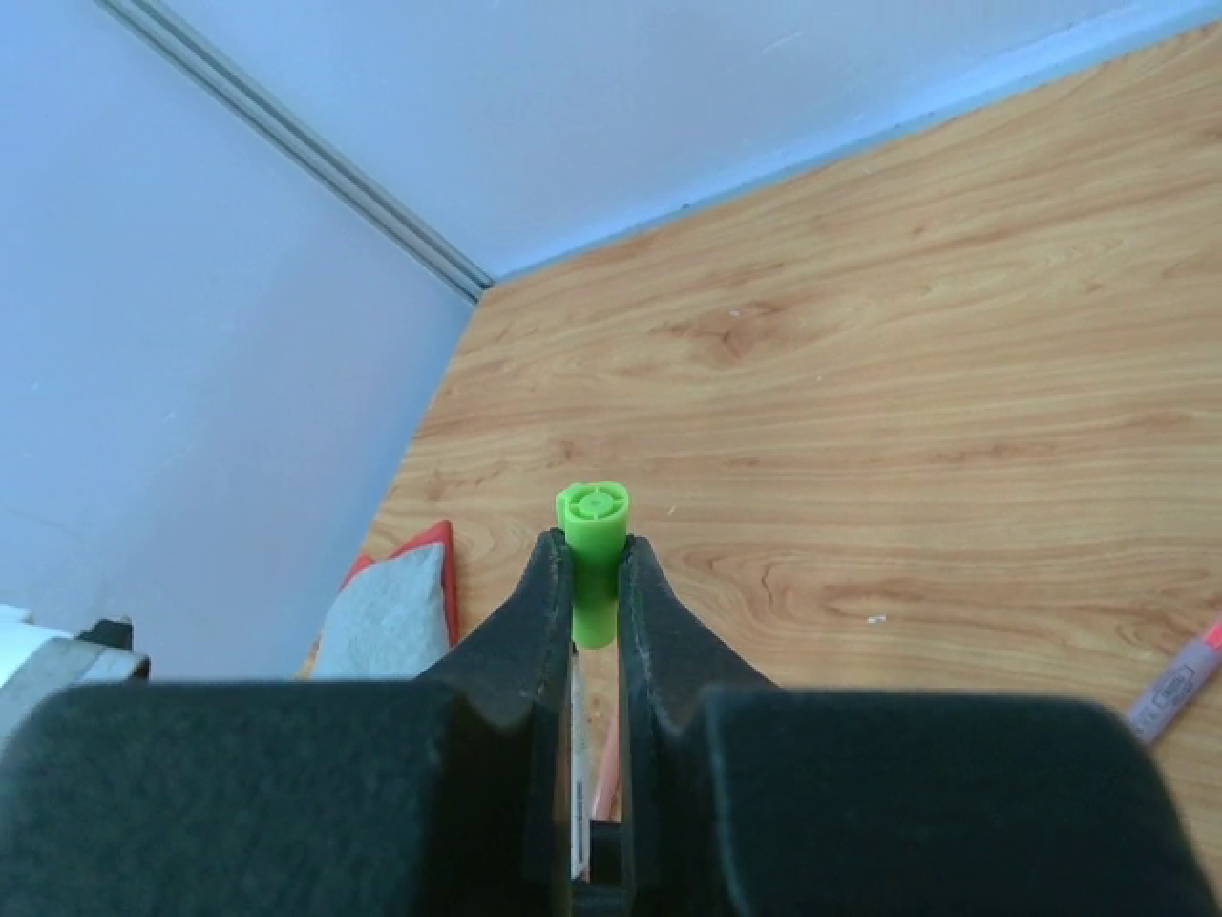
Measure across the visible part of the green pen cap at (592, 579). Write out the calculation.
True size ≈ 3.0 cm
Edge pixels: (592, 484), (592, 648)
Apparent size = 648 - 484 = 164 px
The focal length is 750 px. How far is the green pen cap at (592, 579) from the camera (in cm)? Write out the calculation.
Depth = focal length × true size / apparent size = 750 × 3.0 / 164 = 13.7 cm
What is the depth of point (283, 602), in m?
0.78
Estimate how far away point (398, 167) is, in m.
0.80
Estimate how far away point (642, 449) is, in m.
0.54
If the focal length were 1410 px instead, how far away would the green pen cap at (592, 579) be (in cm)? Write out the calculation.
Depth = focal length × true size / apparent size = 1410 × 3.0 / 164 = 25.8 cm
